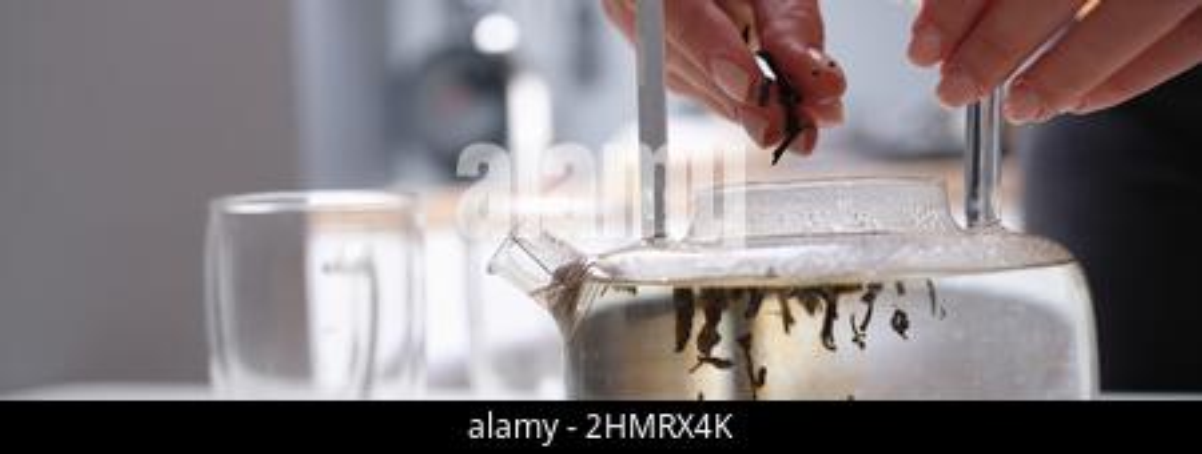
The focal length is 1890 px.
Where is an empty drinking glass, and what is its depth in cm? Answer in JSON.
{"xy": [316, 295], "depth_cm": 71.7}
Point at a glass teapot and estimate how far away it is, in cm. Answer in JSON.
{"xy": [818, 303], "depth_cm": 51.7}
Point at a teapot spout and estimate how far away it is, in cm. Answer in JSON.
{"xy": [543, 271], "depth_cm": 56.4}
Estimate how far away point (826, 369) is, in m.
0.52
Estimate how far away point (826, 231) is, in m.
0.55
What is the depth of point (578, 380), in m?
0.55
